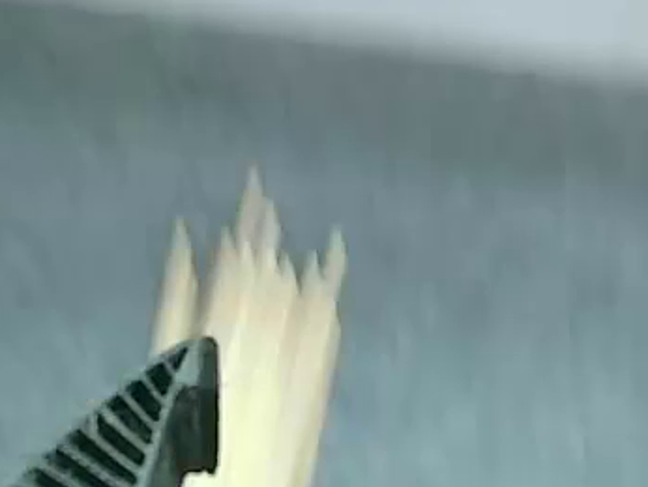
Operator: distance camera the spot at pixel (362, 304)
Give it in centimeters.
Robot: I'd say 36.8 centimeters.
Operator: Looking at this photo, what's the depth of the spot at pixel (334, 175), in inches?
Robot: 15.7 inches, roughly.
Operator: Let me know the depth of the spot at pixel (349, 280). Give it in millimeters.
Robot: It's 373 millimeters away.
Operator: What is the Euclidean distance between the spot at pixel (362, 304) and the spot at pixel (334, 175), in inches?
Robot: About 2.7 inches, straight-line.
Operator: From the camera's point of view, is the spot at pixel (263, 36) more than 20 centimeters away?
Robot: yep
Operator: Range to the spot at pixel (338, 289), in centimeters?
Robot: That's 36.9 centimeters.
